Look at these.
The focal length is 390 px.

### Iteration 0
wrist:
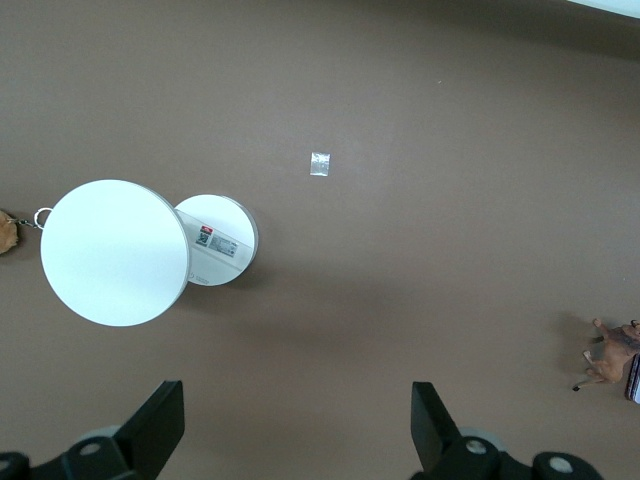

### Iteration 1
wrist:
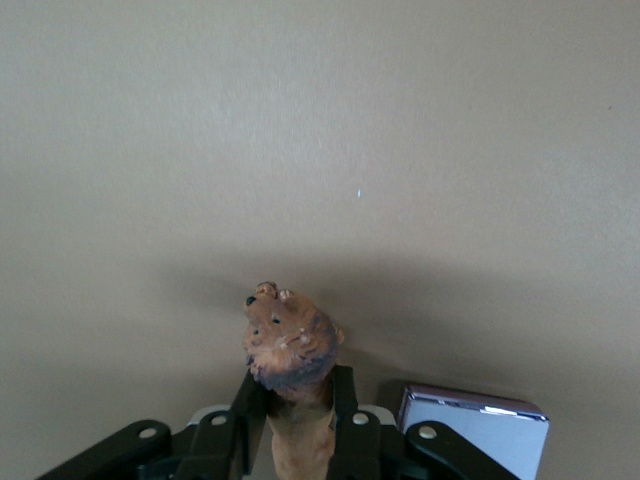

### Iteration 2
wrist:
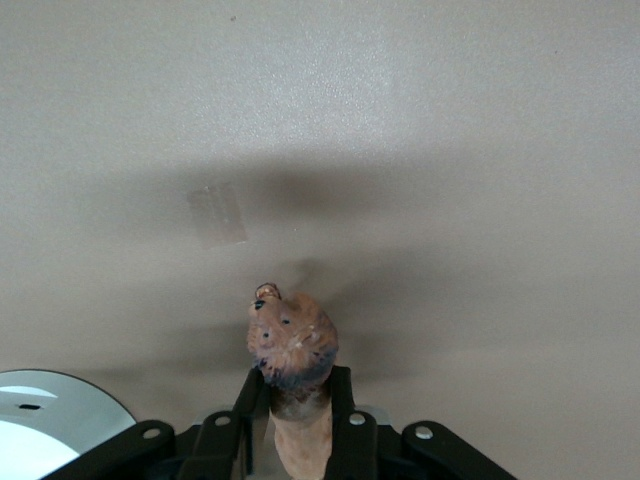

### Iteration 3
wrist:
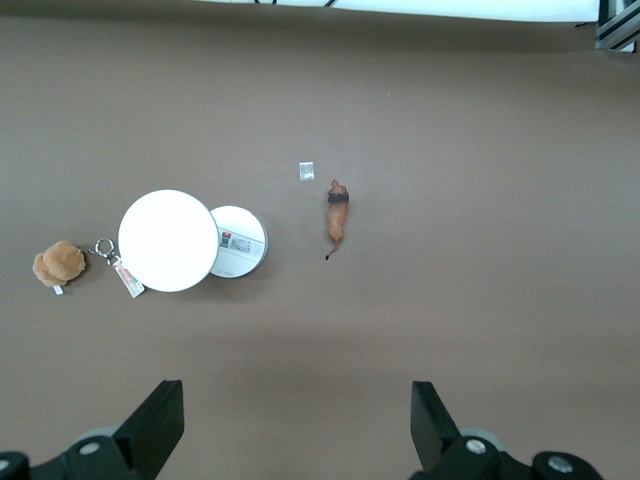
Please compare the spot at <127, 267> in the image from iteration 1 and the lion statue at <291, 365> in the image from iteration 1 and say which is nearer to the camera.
That's the lion statue at <291, 365> in the image from iteration 1.

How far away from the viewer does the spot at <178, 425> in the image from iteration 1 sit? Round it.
The spot at <178, 425> in the image from iteration 1 sits about 21 cm away.

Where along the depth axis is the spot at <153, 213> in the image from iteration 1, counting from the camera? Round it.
I'd estimate 20 cm.

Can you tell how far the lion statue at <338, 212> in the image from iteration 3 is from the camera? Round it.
Estimated at 61 cm.

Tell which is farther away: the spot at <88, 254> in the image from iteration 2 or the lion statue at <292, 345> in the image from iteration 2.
Probably the spot at <88, 254> in the image from iteration 2.

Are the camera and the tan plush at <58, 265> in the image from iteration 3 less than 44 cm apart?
No.

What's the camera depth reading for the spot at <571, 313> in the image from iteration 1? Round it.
I'd say 20 cm.

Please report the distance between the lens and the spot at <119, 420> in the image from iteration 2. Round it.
Looks like 20 cm.

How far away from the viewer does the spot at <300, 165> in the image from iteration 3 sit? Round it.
Maybe 66 cm.

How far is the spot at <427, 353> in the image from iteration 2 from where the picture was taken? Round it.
It's 21 cm away.

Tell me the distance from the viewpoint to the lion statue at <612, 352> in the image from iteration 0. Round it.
Approximately 52 cm.

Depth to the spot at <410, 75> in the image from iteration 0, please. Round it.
Estimated at 51 cm.

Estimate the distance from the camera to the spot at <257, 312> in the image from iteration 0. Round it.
Its depth is about 54 cm.

